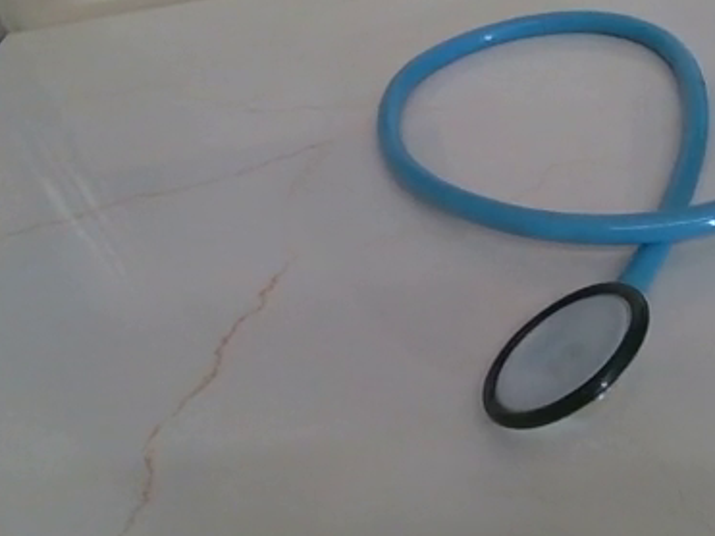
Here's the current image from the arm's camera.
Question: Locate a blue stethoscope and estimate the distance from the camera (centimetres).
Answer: 550,224, 21.5 cm

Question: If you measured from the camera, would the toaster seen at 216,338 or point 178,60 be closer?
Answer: Not in frame

